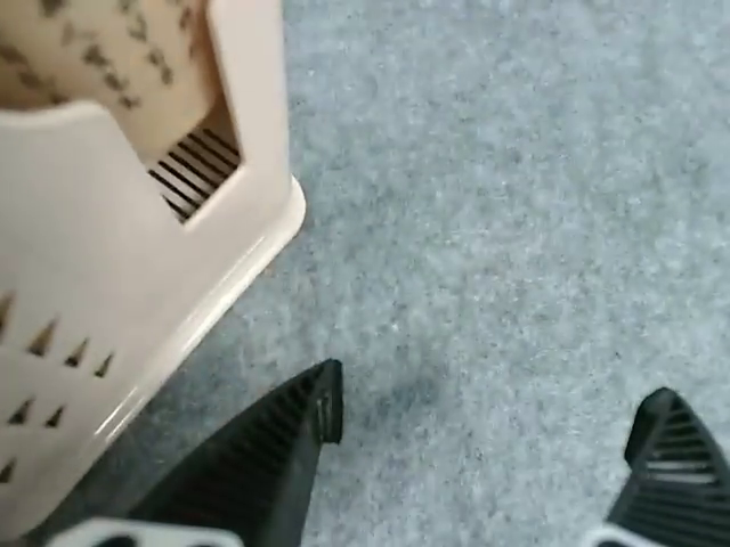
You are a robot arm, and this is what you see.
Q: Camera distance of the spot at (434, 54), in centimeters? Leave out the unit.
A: 20.7
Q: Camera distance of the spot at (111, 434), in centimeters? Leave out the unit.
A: 14.6
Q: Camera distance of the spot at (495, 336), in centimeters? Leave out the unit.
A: 17.2
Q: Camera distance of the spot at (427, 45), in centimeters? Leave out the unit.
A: 20.8
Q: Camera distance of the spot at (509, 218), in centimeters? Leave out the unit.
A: 18.7
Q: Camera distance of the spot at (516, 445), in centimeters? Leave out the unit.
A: 16.2
